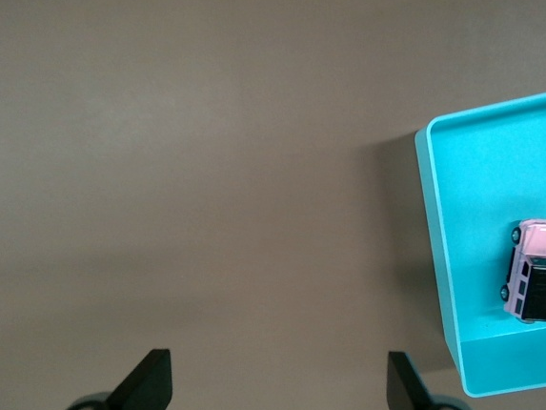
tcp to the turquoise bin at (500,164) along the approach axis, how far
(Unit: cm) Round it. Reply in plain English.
For the fingertips to be even with the turquoise bin at (500,164), the arm must advance 32cm.
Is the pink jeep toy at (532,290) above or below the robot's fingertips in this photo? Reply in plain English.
The pink jeep toy at (532,290) appears above the robot's fingertips in the photo.
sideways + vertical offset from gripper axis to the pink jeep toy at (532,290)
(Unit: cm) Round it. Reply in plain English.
The in-plane displacement from the gripper axis to the pink jeep toy at (532,290) amounts to 28cm to the right and 5cm down.
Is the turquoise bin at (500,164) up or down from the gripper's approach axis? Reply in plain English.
For pointing at the turquoise bin at (500,164), the required vertical shift in the gripper frame is up.
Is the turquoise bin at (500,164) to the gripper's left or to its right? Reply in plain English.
To center on the turquoise bin at (500,164), the arm must translate right.
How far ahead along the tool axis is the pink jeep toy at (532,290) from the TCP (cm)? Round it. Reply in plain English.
The forward distance from the fingertips along the gripper's axis to the pink jeep toy at (532,290) is 27cm.
